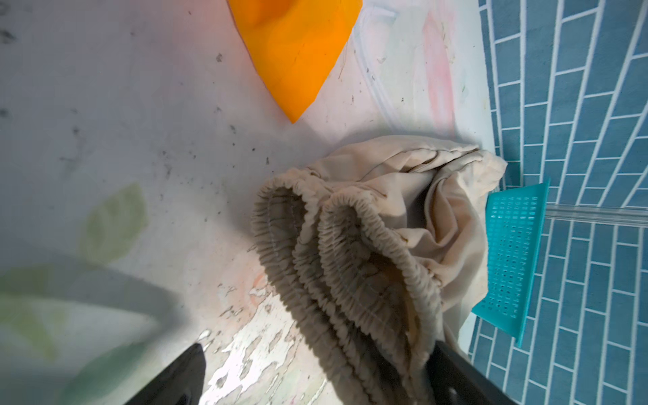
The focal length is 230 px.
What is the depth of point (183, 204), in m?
0.098
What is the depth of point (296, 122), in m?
0.135
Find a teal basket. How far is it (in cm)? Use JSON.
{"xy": [516, 207], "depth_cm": 54.4}
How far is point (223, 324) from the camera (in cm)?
11.8
